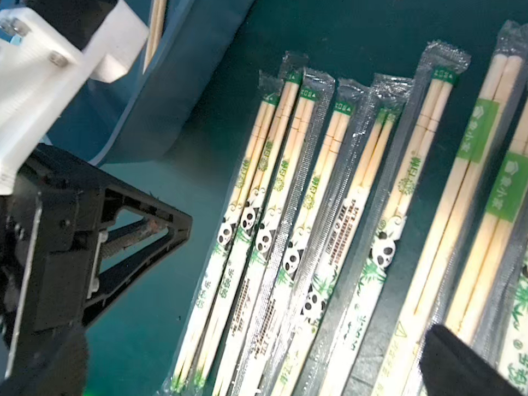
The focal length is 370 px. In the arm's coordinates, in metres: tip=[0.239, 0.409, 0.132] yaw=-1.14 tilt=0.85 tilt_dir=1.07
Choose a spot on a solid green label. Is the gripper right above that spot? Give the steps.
Solid green label: pixel (484, 111)
Where the gripper would land: (375, 291)
Gap right in the picture ≈ 0.056 m
Gap up in the picture ≈ 0.080 m
Picture right, in the arm's axes = (cos(yaw), sin(yaw)) = (cos(-1.14), sin(-1.14)) = (0.418, -0.909)
Picture up, in the arm's axes = (-sin(yaw), cos(yaw)) = (0.909, 0.418)
Move = gap right * picture right + gap up * picture up = 0.056 * (0.418, -0.909) + 0.080 * (0.909, 0.418) = (0.096, -0.017) m
Goal = tip + move = (0.239, 0.409) + (0.096, -0.017) = (0.335, 0.392) m
Distance to move = sqrt(0.096^2 + (-0.017)^2) = 0.097 m
Lined up (within 0.02 m)? 0.097 >= 0.02, so no
